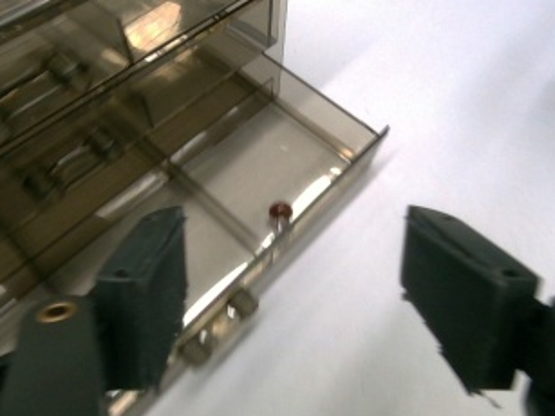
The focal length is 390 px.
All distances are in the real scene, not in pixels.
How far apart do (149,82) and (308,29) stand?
0.150m

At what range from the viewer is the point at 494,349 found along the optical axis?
0.074 m

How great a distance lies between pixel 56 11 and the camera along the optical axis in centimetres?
10.1

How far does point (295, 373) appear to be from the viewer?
156 millimetres

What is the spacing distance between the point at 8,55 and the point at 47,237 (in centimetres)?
7.6

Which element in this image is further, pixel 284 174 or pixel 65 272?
pixel 284 174

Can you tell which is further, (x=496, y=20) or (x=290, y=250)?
(x=496, y=20)

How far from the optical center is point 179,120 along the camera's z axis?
6.69 inches

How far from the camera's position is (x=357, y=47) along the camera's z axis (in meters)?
0.252

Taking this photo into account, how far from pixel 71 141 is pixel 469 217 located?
7.03 inches

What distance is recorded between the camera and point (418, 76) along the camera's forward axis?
9.55 inches

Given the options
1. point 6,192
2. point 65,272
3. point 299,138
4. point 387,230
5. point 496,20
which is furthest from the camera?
point 496,20

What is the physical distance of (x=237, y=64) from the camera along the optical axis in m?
0.178

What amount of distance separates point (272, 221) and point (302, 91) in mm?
86

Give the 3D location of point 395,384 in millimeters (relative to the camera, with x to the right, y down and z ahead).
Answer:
(46, 70, 157)

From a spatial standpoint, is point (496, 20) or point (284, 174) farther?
point (496, 20)

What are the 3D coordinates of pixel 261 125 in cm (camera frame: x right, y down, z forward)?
(-0.9, -4.4, 21.3)

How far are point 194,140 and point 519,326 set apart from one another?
0.152 metres

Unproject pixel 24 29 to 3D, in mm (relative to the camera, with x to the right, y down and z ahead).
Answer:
(-65, -46, 96)

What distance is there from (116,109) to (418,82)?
17.9 centimetres

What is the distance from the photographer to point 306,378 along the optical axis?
15.5 centimetres

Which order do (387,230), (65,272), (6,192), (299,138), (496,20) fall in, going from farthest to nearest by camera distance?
(496,20)
(299,138)
(387,230)
(65,272)
(6,192)

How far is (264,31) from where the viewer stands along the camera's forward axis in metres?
0.179
